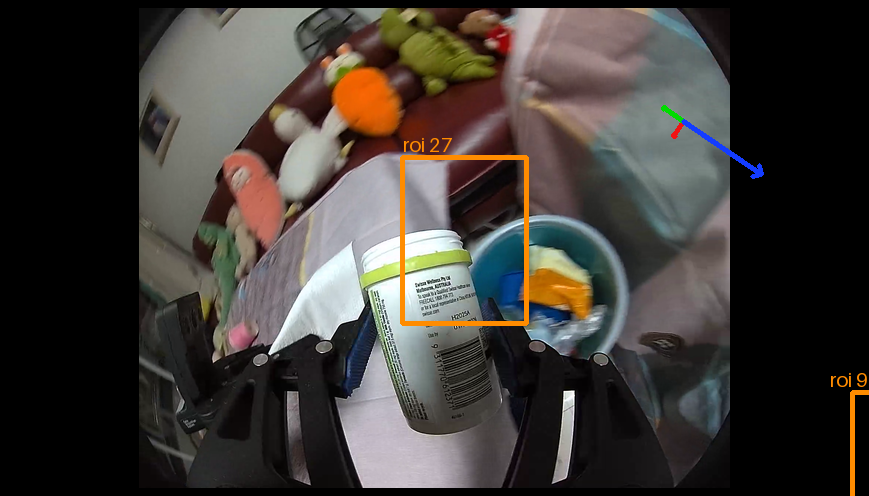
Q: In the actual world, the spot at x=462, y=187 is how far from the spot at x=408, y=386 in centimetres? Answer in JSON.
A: {"estimate_cm": 50.7}
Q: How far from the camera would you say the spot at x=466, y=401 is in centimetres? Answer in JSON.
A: {"estimate_cm": 7.7}
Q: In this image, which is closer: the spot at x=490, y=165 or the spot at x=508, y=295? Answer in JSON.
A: {"estimate": "spot at x=508, y=295"}
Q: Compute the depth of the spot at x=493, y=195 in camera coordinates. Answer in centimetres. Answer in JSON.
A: {"estimate_cm": 62.6}
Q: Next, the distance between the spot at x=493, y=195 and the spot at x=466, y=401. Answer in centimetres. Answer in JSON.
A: {"estimate_cm": 61.0}
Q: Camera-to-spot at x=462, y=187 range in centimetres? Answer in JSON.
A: {"estimate_cm": 53.9}
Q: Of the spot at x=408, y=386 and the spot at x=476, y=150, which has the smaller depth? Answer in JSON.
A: {"estimate": "spot at x=408, y=386"}
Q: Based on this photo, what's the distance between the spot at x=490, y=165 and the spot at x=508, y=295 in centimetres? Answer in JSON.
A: {"estimate_cm": 32.9}
